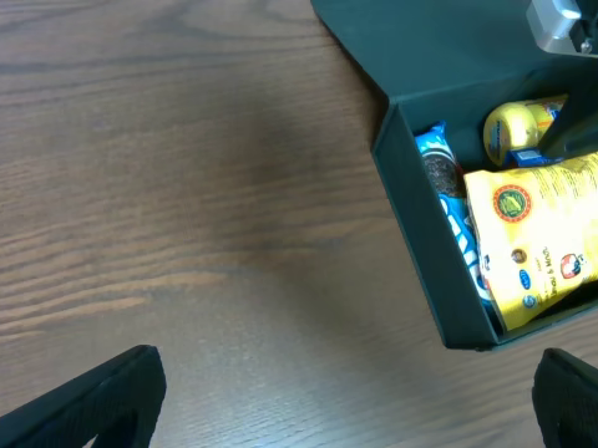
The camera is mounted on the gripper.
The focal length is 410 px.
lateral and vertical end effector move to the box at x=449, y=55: 85 mm to the right / 52 mm up.
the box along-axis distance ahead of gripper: 291 mm.
